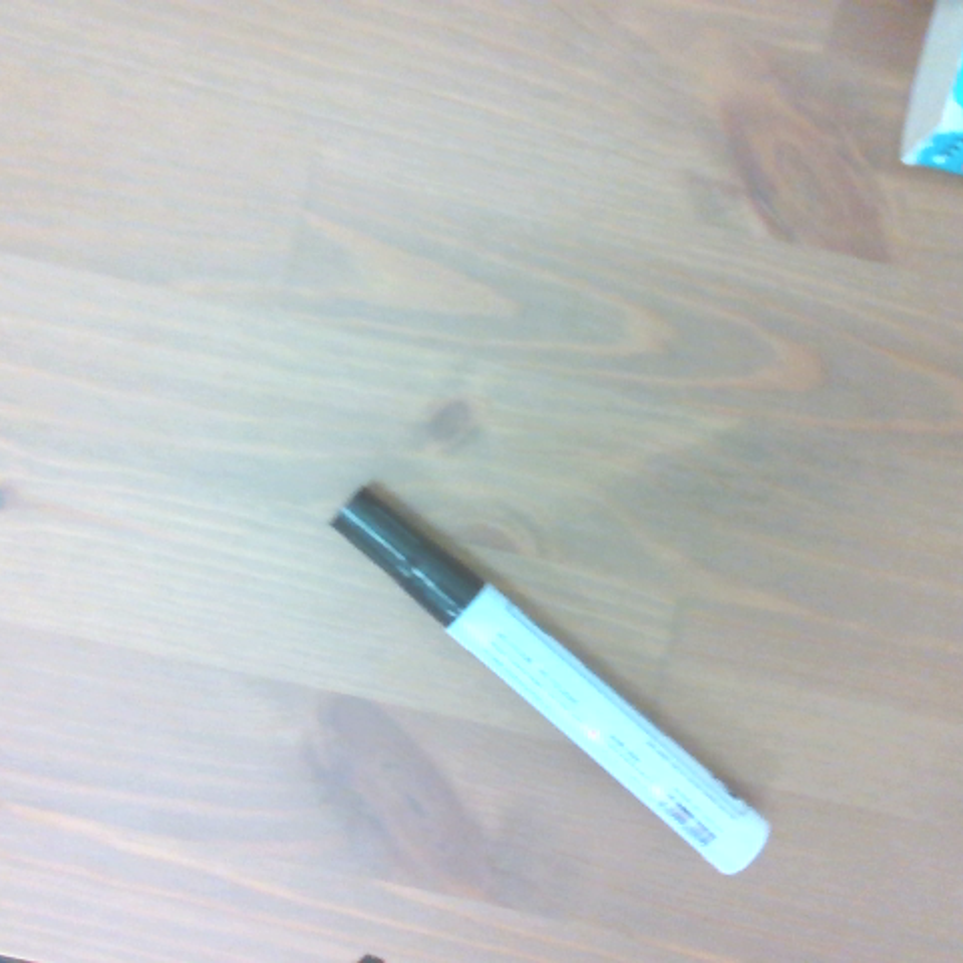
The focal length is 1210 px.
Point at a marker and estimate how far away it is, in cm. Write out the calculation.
Position in the image: (661, 773)
Edges: (350, 502), (753, 855)
Size in pixels = √((753 - 350)² + (855 - 502)²) = 536 px
Actual size ≈ 12.7 cm
Distance from the camera = focal length · actual size / size in pixels = 1210 · 12.7 / 536 = 28.7 cm
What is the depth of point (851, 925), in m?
0.310
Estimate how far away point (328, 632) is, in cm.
30.3
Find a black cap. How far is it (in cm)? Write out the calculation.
Position in the image: (428, 572)
Edges: (347, 503), (466, 605)
Size in pixels = √((466 - 347)² + (605 - 503)²) = 157 px
Actual size ≈ 3.7 cm
Distance from the camera = focal length · actual size / size in pixels = 1210 · 3.7 / 157 = 28.5 cm
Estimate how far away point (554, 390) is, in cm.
29.9
